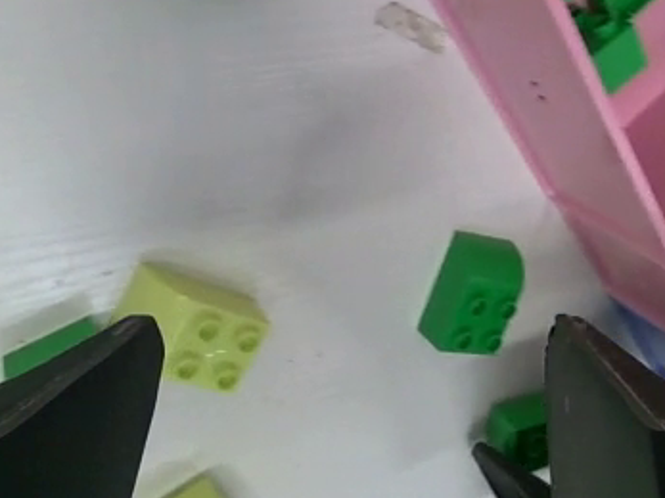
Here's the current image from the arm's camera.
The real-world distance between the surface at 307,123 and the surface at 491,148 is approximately 8.2 cm.
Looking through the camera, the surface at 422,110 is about 28.1 cm away.
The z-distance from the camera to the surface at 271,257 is 28.1 cm.
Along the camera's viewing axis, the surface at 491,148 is 30.2 cm out.
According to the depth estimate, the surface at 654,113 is 31.7 cm from the camera.
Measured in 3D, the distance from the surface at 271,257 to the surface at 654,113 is 17.5 cm.
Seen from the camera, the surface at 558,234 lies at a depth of 33.8 cm.
